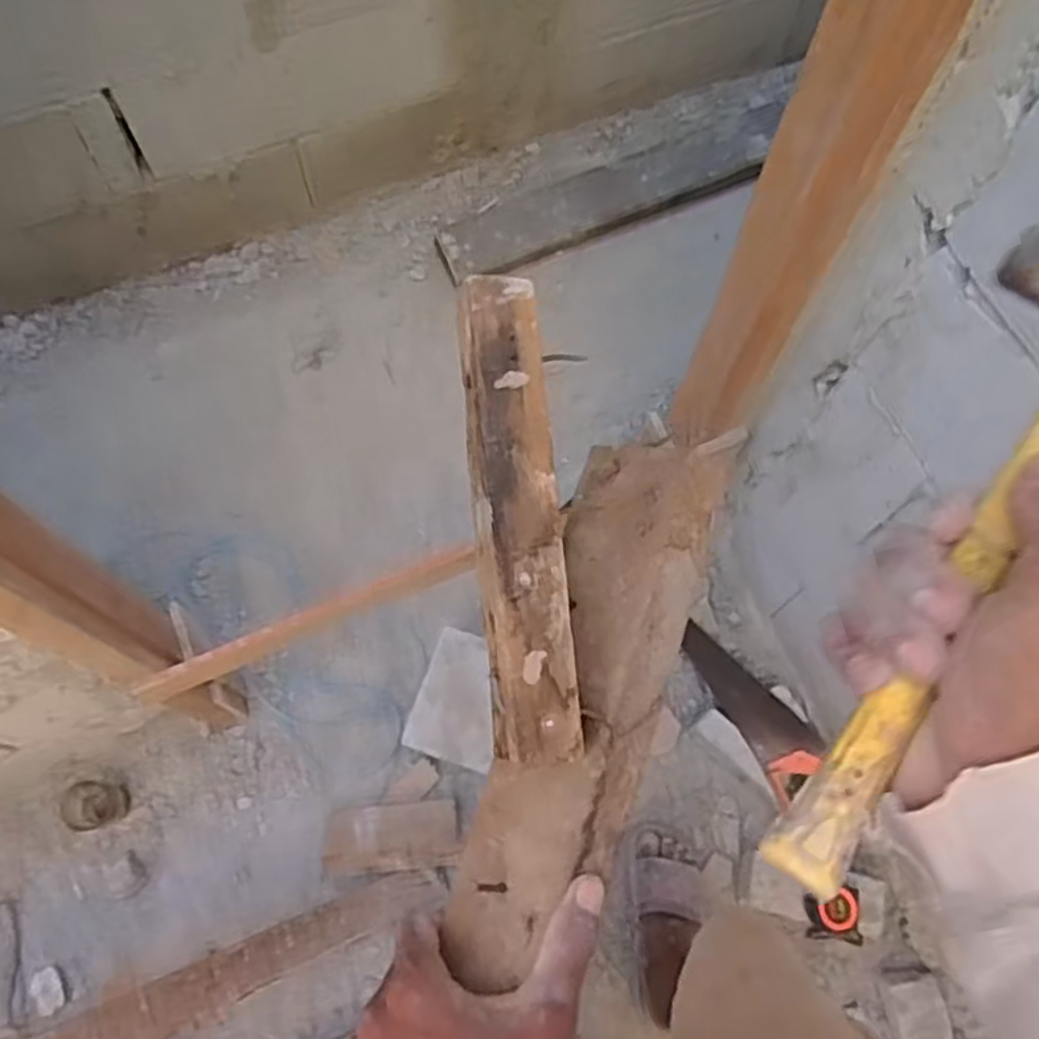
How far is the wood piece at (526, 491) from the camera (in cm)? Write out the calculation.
Opposite edges: (495, 277), (541, 760)
Actual size ≈ 23.9 cm
Apparent size = √((541 - 495)² + (760 - 277)²) = 485 px
Focal length ≈ 850 px
Depth = focal length · actual size / apparent size = 850 · 23.9 / 485 = 41.9 cm
